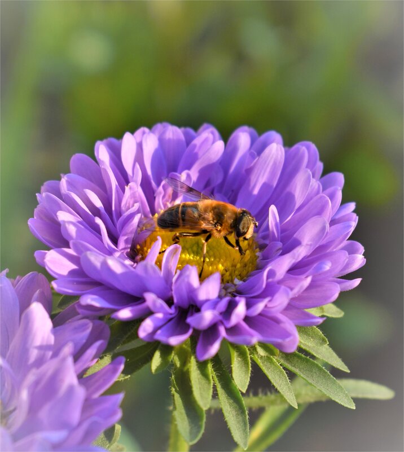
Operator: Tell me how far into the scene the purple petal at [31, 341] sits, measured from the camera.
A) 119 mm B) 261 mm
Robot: A
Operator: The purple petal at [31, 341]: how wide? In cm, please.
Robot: 0.5 cm
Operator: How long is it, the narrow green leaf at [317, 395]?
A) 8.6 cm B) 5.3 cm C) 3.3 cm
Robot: C
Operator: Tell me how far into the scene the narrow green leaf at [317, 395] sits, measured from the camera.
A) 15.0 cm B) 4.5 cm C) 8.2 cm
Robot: A
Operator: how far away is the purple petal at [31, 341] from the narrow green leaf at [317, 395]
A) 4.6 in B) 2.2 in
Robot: B
